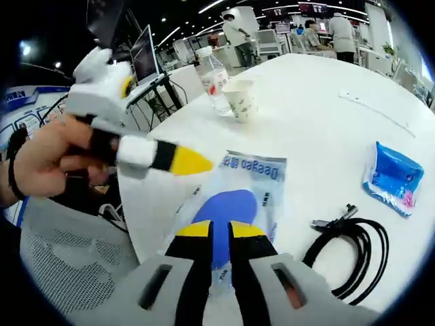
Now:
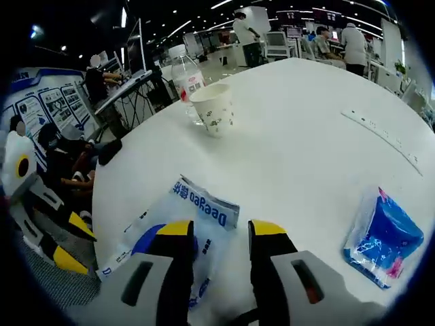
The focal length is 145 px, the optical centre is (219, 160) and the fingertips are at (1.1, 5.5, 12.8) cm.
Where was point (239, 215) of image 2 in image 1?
[287, 166]
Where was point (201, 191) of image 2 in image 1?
[252, 157]
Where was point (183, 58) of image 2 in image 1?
[210, 59]
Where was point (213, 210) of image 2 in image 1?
[266, 167]
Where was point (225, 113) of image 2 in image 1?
[253, 100]
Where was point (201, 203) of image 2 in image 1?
[254, 165]
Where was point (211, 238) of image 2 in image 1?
[269, 191]
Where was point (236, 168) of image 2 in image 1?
[269, 141]
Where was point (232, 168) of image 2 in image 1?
[266, 142]
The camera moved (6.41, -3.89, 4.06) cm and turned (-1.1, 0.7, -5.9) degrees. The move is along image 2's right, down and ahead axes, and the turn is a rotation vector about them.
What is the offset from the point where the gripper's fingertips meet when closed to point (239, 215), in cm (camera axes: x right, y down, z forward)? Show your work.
Same point in image 1: (287, 166)
Lens distortion: too large to triangulate
Depth by eye ≈ 15.0 cm
Right of the camera ≈ 2.2 cm
Down from the camera ≈ 6.1 cm
From the fingertips = (right, down, depth) - fingertips = (2.2, 6.1, 15.0) - (1.1, 5.5, 12.8) = (1.1, 0.6, 2.2) cm
Would the fingertips close on that exact spot? no
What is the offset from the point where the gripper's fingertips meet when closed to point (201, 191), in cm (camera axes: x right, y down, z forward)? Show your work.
Same point in image 1: (252, 157)
Lens distortion: small
Corrected for the turn = (252, 157) rotated by (1.1, -0.7, 5.9) degrees = (250, 158)
Parallax in x = 250 - 201 = 49 px
Pixels from centre = 250 - 219 = 31 px
Depth = (focal length * move right - pixels from centre * move ahead) / parallax = (145 * 6.41 - 31 * 4.06) / 49 = (929.45 - 125.86) / 49 = 803.59 / 49 = 16.4 cm
Right of the camera = (x - centre x) * depth / focal length = (201 - 219) * 16.4 / 145 = -2.0 cm
Down from the camera = (y - centre y) * depth / focal length = (191 - 160) * 16.4 / 145 = 3.5 cm
From the fingertips = (right, down, depth) - fingertips = (-2.0, 3.5, 16.4) - (1.1, 5.5, 12.8) = (-3.1, -2.0, 3.6) cm
Would the fingertips close on that exact spot? no
